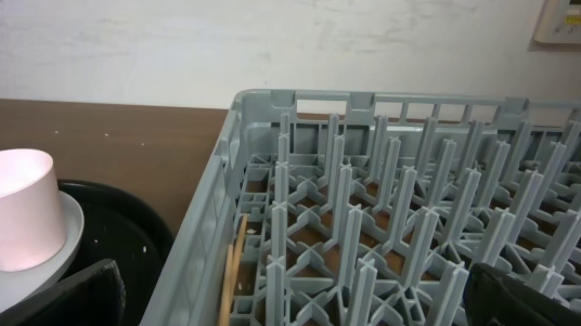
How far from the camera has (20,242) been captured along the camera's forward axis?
0.276 m

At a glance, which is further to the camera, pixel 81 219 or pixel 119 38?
pixel 119 38

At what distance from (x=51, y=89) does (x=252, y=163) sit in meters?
0.453

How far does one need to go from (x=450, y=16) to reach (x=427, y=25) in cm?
3.5

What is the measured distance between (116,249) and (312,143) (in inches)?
10.12

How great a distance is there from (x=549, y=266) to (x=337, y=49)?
1.366 ft

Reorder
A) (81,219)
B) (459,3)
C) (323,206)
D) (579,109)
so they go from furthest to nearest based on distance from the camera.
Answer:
(459,3)
(579,109)
(323,206)
(81,219)

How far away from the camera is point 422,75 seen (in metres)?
0.580

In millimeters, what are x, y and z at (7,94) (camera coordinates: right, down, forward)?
(-529, -128, 643)

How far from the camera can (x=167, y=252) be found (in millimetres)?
310

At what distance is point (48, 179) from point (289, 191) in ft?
0.761

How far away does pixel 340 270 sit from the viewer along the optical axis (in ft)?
0.936

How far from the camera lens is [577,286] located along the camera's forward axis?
0.963 ft

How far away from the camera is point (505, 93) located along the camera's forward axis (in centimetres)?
58.6

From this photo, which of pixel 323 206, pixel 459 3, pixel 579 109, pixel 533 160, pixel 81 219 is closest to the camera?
pixel 81 219

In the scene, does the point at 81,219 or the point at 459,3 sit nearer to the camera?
the point at 81,219

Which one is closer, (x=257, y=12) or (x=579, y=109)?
(x=579, y=109)

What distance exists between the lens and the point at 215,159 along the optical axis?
0.279 metres

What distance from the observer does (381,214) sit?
0.382 m

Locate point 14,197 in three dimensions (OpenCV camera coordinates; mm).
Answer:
(-202, 25, 255)

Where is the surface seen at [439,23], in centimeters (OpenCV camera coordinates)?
(23.1, -21.7, 53.6)

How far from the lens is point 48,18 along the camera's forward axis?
56.9 centimetres

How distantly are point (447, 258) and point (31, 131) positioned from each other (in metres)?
0.598
